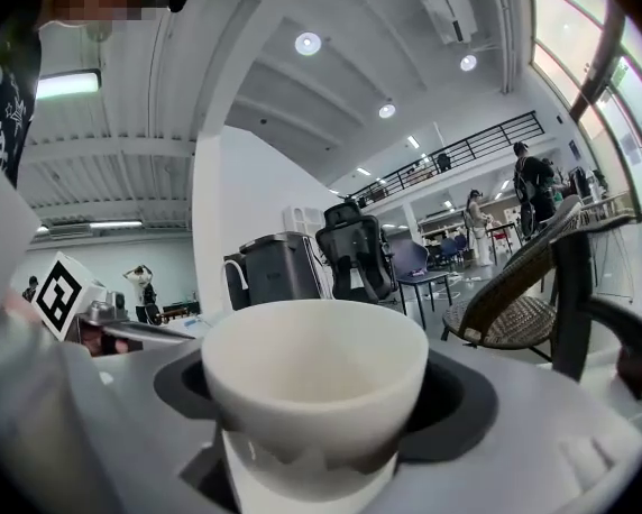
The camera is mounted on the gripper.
**dist the spot at pixel (292, 119) to the spot at pixel (216, 300)? Answer in metres.**
around 6.31 meters

**dist the spot at pixel (173, 310) to the spot at pixel (302, 227)? Answer in metres.**
around 2.34 meters

**dist the spot at pixel (460, 159) to the spot at pixel (234, 153)? Answer in metres.**
around 6.24 meters

**Which sits further from the lens, the spot at pixel (234, 153) or the spot at pixel (216, 300)?**
the spot at pixel (234, 153)

**how far away is the spot at pixel (460, 159) from the camera in this shot
Answer in metres.**
around 4.01 meters

